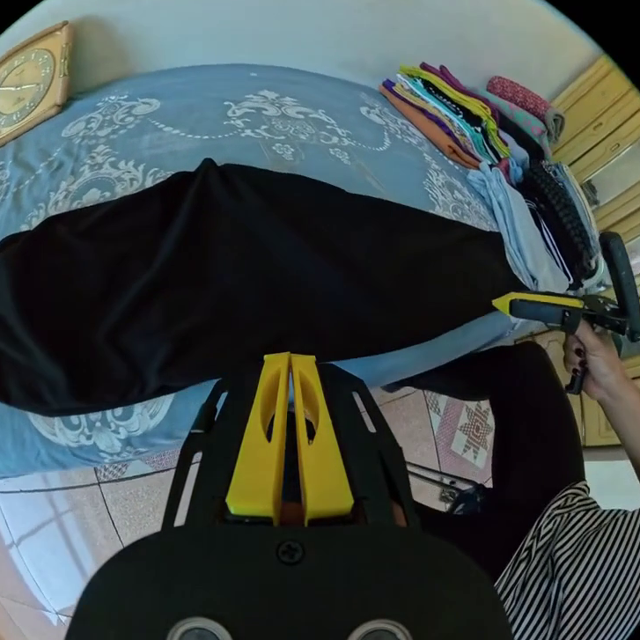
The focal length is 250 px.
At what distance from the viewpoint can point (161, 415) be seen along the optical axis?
25.3cm

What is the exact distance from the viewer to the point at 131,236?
302 mm

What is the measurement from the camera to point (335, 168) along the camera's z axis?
0.547 meters

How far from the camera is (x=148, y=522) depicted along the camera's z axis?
0.634 m

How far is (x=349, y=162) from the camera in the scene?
577 millimetres

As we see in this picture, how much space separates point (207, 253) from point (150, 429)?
26.1 cm

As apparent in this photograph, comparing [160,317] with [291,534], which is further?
[160,317]

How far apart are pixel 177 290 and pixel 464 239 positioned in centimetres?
68.4

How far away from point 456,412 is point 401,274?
4.048ft

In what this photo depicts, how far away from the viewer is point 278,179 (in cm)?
43.8

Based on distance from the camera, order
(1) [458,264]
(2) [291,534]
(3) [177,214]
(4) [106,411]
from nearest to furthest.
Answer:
(2) [291,534], (4) [106,411], (3) [177,214], (1) [458,264]

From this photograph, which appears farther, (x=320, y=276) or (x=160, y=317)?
(x=320, y=276)

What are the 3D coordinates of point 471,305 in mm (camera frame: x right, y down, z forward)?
(346, -44, 516)

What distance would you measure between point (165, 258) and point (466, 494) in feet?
2.389

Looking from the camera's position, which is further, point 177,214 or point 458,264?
point 458,264

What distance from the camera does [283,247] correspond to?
1.269ft

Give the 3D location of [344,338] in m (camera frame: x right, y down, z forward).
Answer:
(0.037, 0.027, 0.371)

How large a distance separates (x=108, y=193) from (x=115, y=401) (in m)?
0.409

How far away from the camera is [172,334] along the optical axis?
0.276 meters

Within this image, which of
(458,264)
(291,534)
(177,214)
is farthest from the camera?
(458,264)

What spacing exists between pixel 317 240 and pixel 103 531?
1.388 meters

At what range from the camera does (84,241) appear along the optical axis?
0.855 ft

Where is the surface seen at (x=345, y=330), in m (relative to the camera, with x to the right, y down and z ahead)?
(0.039, 0.015, 0.376)
